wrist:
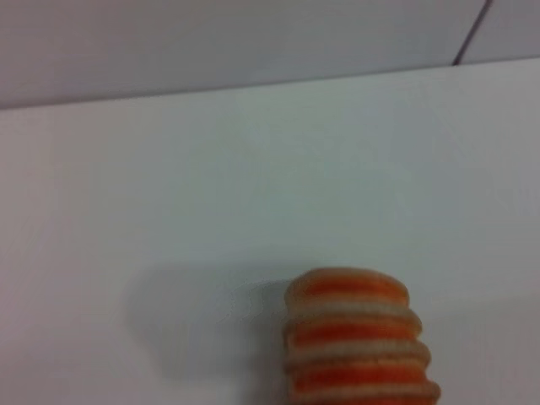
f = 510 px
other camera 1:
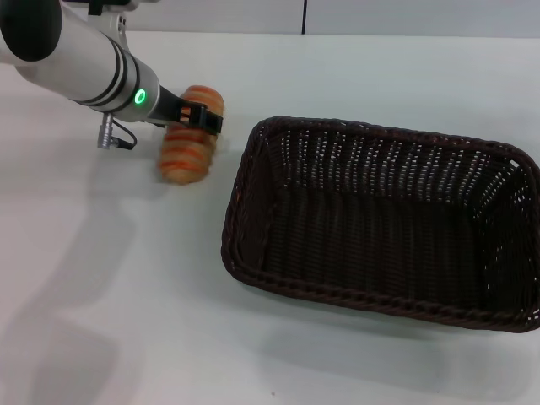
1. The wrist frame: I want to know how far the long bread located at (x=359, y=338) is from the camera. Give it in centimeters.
21.0 centimetres.
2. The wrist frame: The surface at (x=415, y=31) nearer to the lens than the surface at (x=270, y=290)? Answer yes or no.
No.
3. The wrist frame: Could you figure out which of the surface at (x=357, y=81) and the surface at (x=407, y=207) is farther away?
The surface at (x=357, y=81).
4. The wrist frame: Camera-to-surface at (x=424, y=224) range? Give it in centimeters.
29.8 centimetres.
